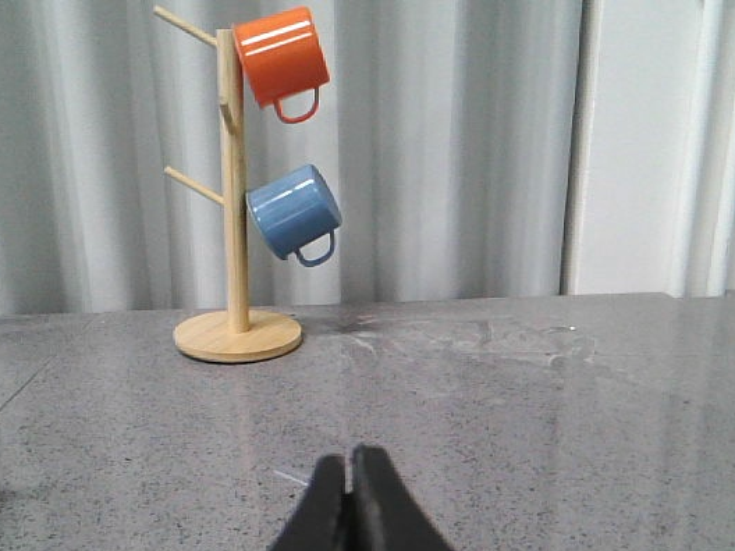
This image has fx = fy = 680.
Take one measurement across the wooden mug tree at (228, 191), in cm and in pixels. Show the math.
Real size ~ 27.4 cm
Endpoints: (218, 30), (239, 361)
Apparent size = sqrt((239 - 218)**2 + (361 - 30)**2) = 332 px
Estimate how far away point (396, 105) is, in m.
0.75
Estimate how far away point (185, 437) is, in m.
0.48
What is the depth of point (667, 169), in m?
0.77
